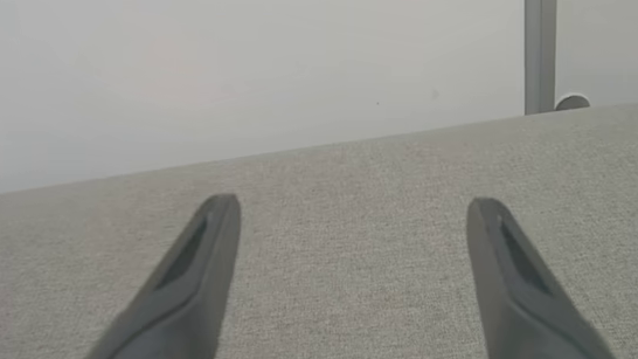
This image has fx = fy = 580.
**Question:** What is the distance between the camera and the point at (x=487, y=90) (inches)?
**Answer:** about 24.7 in

**Question:** Estimate how far from the lens the point at (x=474, y=67) is. In inches, please.
**Answer:** about 24.2 in

**Question:** How far back from the lens is the point at (x=62, y=74) (inches)?
**Answer:** about 23.8 in

**Question:** For this image, determine the depth of the point at (x=220, y=114). In inches, please.
**Answer:** about 24.9 in

